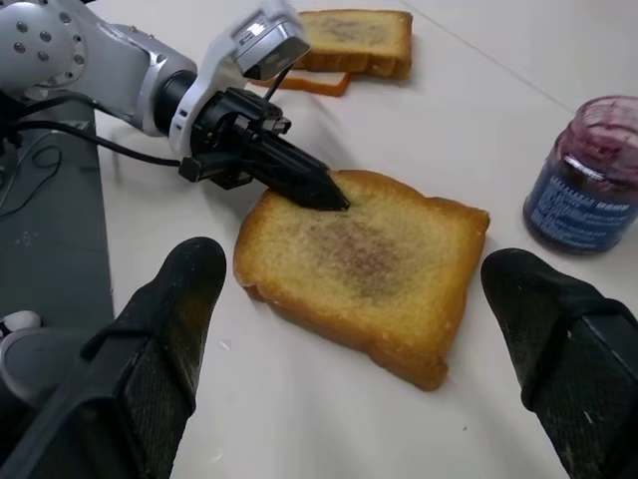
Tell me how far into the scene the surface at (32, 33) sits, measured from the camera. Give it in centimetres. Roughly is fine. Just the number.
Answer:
23
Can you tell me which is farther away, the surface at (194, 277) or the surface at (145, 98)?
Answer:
surface at (145, 98)
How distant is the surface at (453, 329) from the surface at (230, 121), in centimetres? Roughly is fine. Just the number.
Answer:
18
